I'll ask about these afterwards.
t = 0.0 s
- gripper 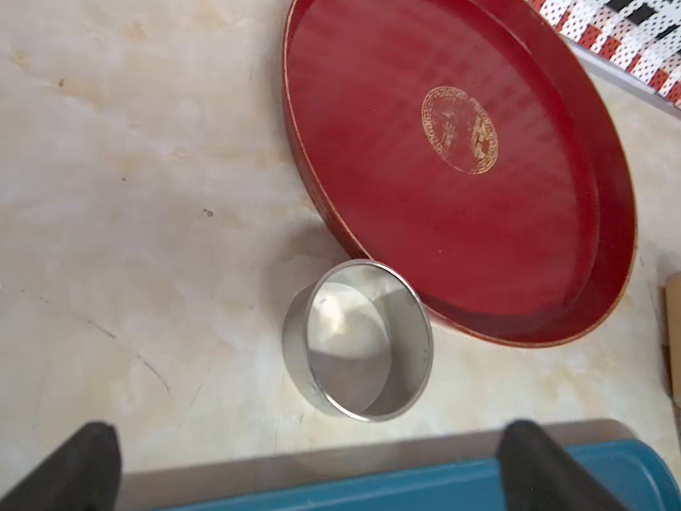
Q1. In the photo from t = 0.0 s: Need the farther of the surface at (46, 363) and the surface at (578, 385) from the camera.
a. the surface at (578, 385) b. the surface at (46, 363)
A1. a. the surface at (578, 385)

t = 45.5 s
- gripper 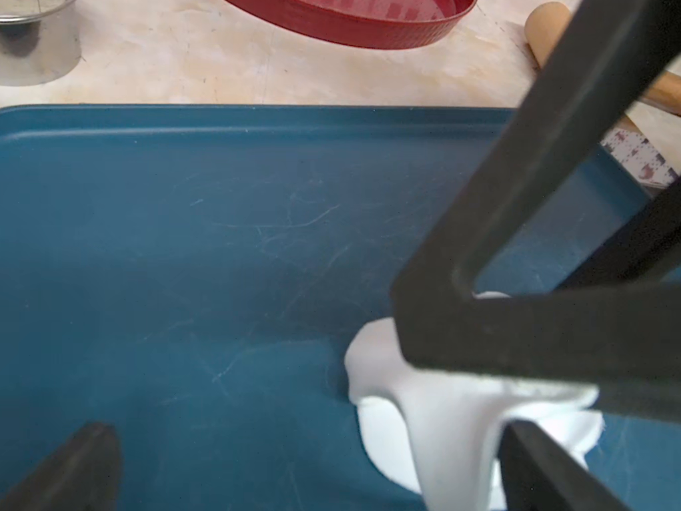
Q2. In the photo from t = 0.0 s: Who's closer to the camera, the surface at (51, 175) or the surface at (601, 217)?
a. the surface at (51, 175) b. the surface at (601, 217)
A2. a. the surface at (51, 175)

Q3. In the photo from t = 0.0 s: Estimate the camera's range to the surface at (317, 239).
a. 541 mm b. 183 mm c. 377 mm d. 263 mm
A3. d. 263 mm

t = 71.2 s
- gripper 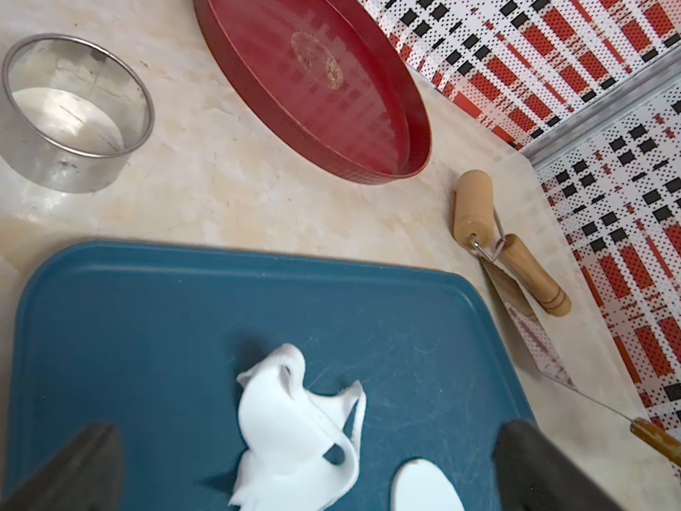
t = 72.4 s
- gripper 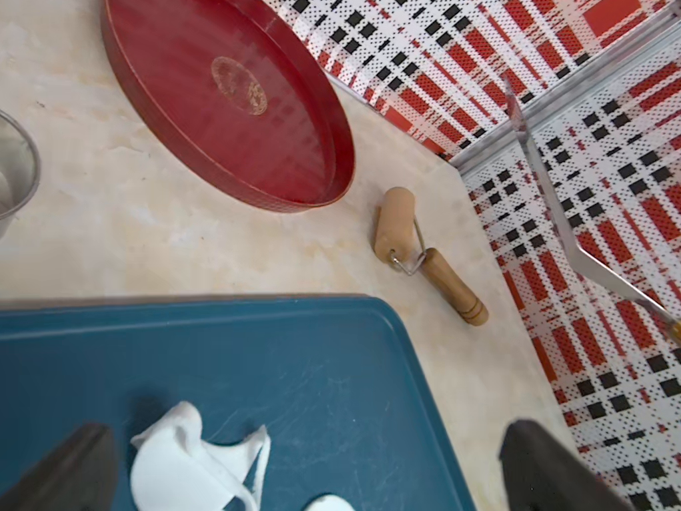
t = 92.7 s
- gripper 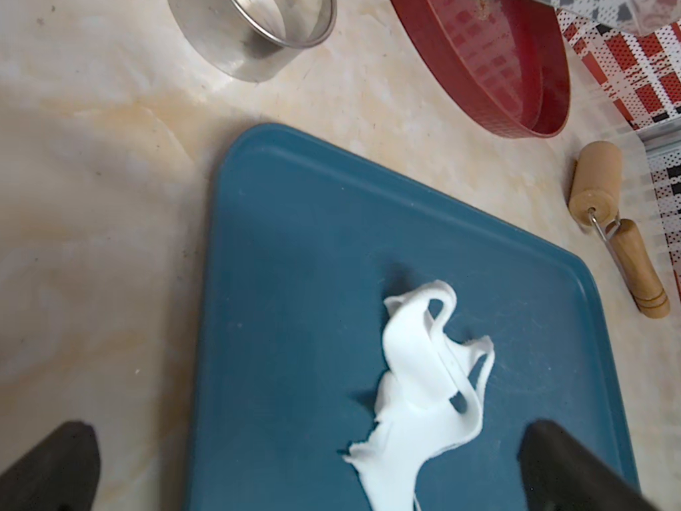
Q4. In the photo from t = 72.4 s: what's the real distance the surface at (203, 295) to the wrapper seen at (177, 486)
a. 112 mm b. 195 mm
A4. a. 112 mm

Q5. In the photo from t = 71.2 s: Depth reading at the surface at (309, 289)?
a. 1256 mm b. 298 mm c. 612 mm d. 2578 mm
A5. b. 298 mm

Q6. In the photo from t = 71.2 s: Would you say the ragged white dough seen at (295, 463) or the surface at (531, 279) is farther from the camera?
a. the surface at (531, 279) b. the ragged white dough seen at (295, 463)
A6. a. the surface at (531, 279)

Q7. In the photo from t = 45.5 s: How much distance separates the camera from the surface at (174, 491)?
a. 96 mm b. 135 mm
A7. b. 135 mm

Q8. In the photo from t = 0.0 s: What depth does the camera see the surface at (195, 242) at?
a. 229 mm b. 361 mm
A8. a. 229 mm

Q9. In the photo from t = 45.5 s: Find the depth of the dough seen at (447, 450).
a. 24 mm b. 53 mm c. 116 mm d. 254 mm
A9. c. 116 mm

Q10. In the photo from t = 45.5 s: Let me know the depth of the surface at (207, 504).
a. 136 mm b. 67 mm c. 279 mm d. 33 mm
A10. a. 136 mm

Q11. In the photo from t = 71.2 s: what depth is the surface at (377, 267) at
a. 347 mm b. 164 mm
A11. a. 347 mm

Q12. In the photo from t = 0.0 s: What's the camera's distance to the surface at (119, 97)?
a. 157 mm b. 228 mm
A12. b. 228 mm

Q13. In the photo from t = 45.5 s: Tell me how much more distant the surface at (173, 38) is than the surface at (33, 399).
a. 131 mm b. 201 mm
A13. a. 131 mm

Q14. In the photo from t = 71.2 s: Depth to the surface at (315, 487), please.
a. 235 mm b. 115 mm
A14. a. 235 mm

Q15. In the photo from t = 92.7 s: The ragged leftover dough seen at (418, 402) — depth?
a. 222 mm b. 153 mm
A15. a. 222 mm

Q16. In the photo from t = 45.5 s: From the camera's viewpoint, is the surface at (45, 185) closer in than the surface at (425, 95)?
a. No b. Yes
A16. b. Yes

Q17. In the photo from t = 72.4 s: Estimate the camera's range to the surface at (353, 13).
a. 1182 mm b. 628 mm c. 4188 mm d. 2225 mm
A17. b. 628 mm

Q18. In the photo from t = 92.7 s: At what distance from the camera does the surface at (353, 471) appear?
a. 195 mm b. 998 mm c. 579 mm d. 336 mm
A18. a. 195 mm

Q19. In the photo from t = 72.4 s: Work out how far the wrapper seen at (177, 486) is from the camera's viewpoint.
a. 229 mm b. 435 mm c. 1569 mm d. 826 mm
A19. a. 229 mm

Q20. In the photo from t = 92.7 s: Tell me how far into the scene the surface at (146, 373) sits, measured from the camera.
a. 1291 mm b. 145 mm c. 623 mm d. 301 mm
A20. b. 145 mm

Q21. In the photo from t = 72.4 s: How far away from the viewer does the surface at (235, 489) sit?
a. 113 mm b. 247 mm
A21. b. 247 mm

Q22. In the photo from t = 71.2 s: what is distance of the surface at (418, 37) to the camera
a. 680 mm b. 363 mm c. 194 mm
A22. a. 680 mm

